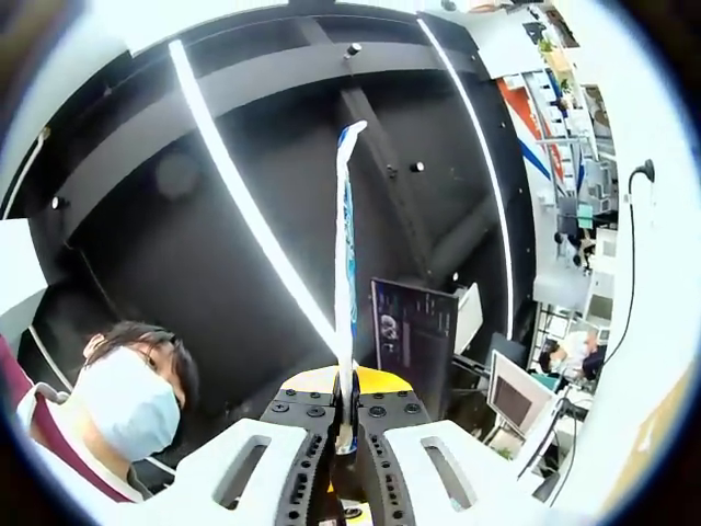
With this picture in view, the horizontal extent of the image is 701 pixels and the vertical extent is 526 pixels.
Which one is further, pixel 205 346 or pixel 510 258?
pixel 510 258

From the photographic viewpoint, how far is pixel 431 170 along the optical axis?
2.942 metres

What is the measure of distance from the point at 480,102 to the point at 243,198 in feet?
15.650

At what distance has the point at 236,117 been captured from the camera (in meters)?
1.796

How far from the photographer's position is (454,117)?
298.1 cm

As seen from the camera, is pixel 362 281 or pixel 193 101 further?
pixel 362 281

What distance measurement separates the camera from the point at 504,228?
3.714 metres

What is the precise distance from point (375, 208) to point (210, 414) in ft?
10.671

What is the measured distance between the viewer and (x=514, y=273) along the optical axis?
13.293 feet

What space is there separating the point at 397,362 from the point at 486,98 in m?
5.399

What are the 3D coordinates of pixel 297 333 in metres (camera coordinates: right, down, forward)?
(-0.530, 0.747, 2.365)

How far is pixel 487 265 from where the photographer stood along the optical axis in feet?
12.295

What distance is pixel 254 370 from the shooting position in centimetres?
222.4

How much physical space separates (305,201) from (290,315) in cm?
118.4

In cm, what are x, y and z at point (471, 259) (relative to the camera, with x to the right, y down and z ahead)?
(212.4, -8.4, 353.0)

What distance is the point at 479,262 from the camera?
3632 mm

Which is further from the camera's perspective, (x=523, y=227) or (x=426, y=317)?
(x=523, y=227)

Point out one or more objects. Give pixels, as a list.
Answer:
- toothpaste (347, 285)
